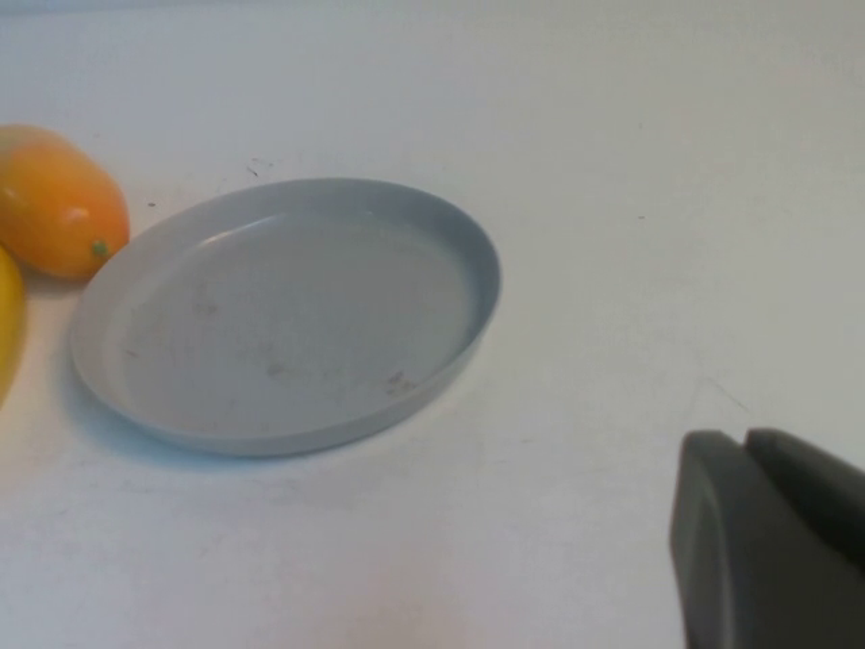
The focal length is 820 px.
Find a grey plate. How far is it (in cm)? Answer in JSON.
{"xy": [466, 271], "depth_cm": 40.0}
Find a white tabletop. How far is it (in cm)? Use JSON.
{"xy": [608, 110], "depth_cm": 52.5}
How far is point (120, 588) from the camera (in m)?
0.29
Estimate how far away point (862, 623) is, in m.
0.07
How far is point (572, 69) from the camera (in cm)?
57.5
